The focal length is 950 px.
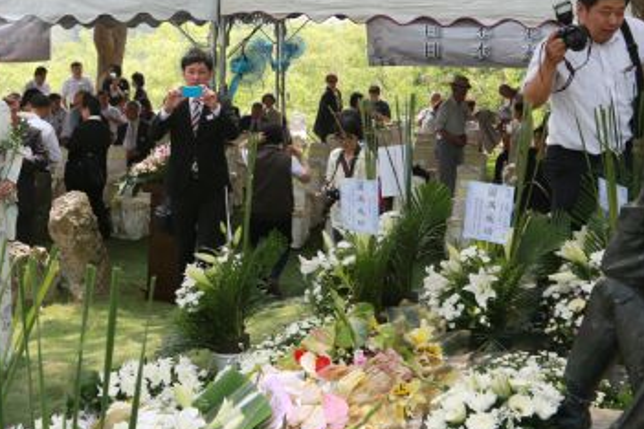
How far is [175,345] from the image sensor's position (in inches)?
147

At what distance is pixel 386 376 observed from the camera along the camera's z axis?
2721 mm

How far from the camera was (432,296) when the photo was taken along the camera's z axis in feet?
12.5

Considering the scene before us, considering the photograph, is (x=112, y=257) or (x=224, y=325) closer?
(x=224, y=325)

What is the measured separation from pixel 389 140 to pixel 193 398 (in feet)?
12.2

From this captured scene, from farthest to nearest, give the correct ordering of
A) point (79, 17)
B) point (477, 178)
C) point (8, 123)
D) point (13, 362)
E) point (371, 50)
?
point (371, 50) → point (477, 178) → point (79, 17) → point (8, 123) → point (13, 362)

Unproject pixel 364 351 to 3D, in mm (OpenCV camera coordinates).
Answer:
(137, 451, 3155)

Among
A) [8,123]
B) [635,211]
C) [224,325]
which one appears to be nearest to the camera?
[635,211]

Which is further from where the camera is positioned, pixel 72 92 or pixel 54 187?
pixel 72 92

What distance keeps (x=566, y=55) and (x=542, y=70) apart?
227 millimetres

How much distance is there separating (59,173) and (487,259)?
5.77 m

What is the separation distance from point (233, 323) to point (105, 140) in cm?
425

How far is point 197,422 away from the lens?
2.01 m

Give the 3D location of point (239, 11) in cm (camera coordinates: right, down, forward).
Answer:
(-56, -138, 641)

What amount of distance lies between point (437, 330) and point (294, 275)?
10.7 feet

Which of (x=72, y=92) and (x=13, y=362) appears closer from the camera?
(x=13, y=362)

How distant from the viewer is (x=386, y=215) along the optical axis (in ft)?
14.2

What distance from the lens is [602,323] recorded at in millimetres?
2530

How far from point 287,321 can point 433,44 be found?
6379 mm

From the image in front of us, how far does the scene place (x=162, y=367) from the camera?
101 inches

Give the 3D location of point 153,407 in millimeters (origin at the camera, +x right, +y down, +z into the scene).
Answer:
(-400, 460, 2224)

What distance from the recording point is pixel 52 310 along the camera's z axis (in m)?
5.93

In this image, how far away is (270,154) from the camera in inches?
228
